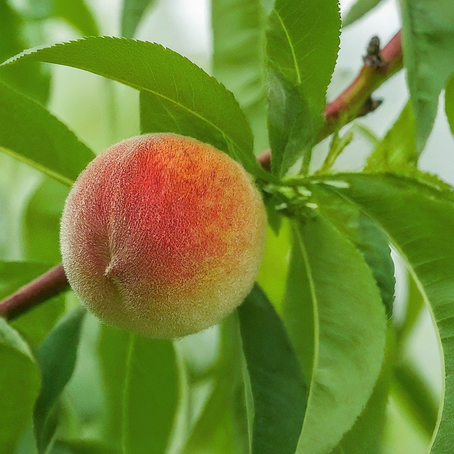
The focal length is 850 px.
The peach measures 0.059m across.
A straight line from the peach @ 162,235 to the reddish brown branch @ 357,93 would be 0.115m long.
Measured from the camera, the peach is 0.233m away.
